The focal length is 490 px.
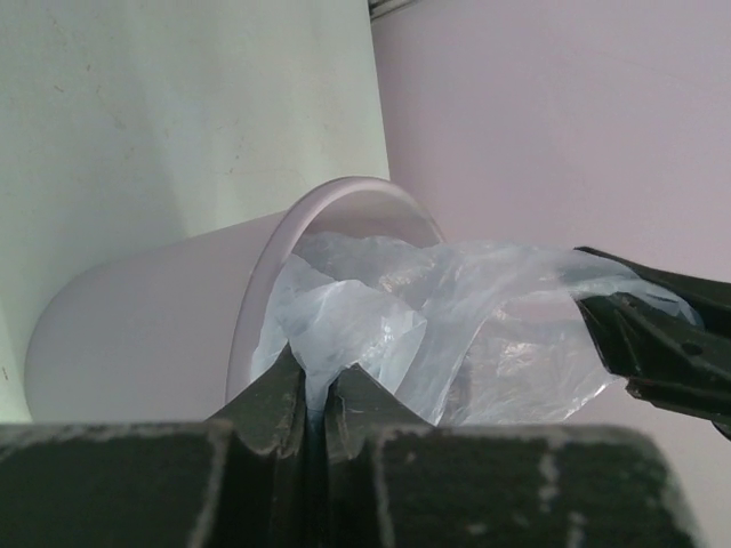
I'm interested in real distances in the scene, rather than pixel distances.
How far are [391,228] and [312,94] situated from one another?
42.1 centimetres

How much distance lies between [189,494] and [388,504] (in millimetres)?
13

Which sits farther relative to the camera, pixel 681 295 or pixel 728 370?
pixel 681 295

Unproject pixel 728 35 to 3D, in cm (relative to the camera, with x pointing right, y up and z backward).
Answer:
(45.7, 30.2, -66.2)

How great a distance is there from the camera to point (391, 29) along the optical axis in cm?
88.7

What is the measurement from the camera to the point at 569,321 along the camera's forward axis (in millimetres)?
337

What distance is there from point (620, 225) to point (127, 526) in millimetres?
829

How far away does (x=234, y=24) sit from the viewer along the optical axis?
1.855 ft

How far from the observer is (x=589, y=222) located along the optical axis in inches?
30.52

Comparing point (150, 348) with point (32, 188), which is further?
point (32, 188)

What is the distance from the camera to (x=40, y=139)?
0.373 m

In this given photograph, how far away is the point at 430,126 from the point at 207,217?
50.2 cm

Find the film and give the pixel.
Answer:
(475, 308)

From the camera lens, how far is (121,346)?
0.970 ft

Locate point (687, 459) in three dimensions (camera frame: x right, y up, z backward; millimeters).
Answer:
(473, -275, -762)

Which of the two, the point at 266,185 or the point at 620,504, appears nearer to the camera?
the point at 620,504

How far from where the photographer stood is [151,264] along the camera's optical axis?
1.055ft

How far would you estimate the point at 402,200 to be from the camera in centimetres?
30.9
